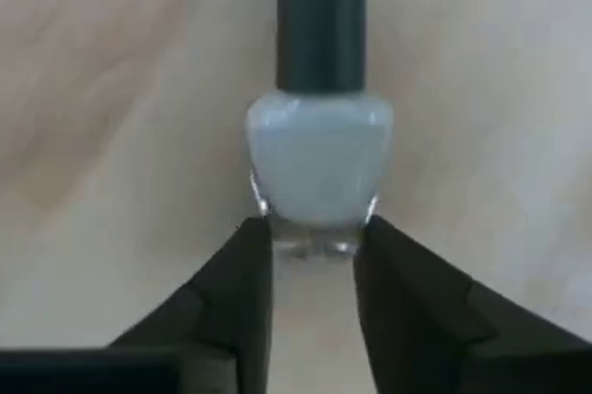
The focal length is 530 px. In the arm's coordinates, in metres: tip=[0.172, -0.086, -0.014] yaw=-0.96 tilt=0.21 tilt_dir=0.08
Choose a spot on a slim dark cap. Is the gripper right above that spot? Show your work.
Slim dark cap: pixel (321, 5)
Going straight down, the gripper lands at: (316, 228)
Offset right in the picture ≈ -0.002 m
Offset up in the picture ≈ 0.044 m
Picture right, in the arm's axes = (cos(yaw), sin(yaw)) = (cos(-0.96), sin(-0.96)) = (0.574, -0.819)
Picture up, in the arm's axes = (-sin(yaw), cos(yaw)) = (0.819, 0.574)
Move = offset right * picture right + offset up * picture up = -0.002 * (0.574, -0.819) + 0.044 * (0.819, 0.574) = (0.035, 0.027) m
New position = tip + move = (0.172, -0.086) + (0.035, 0.027) = (0.207, -0.059) m
Distance to move = sqrt(0.035^2 + 0.027^2) = 0.044 m
Lined up (within 0.02 m)? 0.044 >= 0.02, so no
